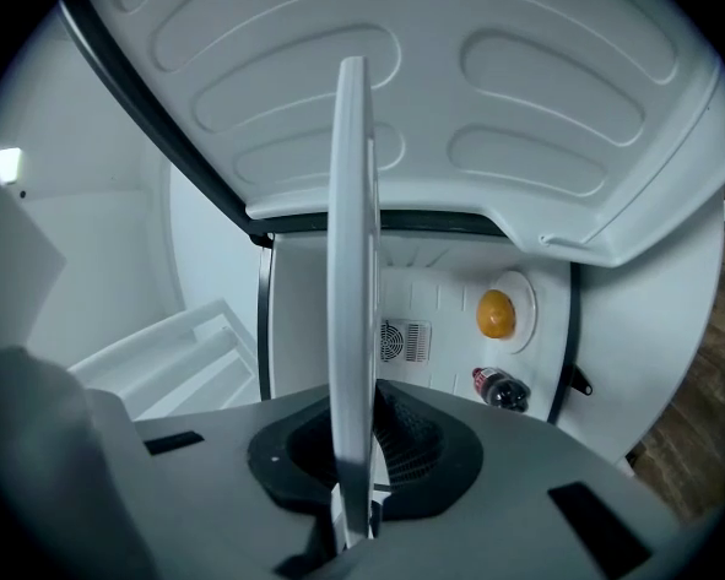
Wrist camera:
Based on this photo, what's the distance between the shelf at [350, 285] and the spot at [261, 342], in centimetres? Roughly is fine. Just the number.
22

How far away does the shelf at [350, 285] sit from the point where this was shot, in centimetres? Roughly is fine. Just the number.
6

How far do you reckon the spot at [399, 389] is from the spot at [412, 292], in centimetres? Roughly is fine. Just the number.
26

Is the spot at [399, 389] less than 19 centimeters from the camera? Yes or no?
yes

